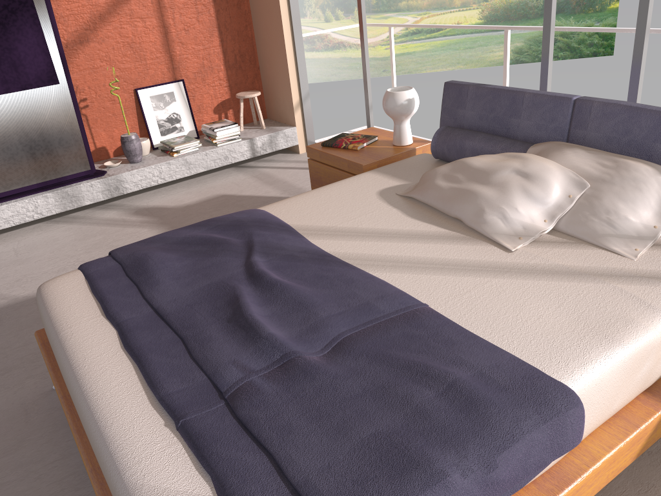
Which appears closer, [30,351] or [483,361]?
[483,361]

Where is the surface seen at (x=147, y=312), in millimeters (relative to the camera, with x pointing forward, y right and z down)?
(2046, -654, 230)

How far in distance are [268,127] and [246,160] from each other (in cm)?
39

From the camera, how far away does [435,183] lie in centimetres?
263

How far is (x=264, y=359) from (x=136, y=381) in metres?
0.40

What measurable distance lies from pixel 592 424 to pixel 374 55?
2115 centimetres

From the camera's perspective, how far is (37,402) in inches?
101

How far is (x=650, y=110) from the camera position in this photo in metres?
2.36

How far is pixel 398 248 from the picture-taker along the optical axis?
7.57ft

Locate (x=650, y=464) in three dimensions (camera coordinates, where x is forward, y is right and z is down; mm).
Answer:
(1933, 1080, 731)

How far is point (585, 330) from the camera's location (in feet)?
5.59

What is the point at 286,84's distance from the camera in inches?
212

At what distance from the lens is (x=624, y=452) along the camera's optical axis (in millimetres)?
1658

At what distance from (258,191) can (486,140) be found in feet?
7.68

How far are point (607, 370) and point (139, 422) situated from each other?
1.29 meters

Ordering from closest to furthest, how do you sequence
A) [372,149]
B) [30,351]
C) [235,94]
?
[30,351] → [372,149] → [235,94]

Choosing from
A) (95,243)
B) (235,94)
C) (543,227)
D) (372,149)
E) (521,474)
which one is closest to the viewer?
(521,474)

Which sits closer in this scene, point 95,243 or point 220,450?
point 220,450

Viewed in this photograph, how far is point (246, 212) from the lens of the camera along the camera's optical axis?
110 inches

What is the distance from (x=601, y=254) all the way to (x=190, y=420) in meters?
1.54

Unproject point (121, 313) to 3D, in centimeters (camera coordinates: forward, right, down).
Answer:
(204, -75, 23)

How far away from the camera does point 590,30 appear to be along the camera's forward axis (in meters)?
3.68
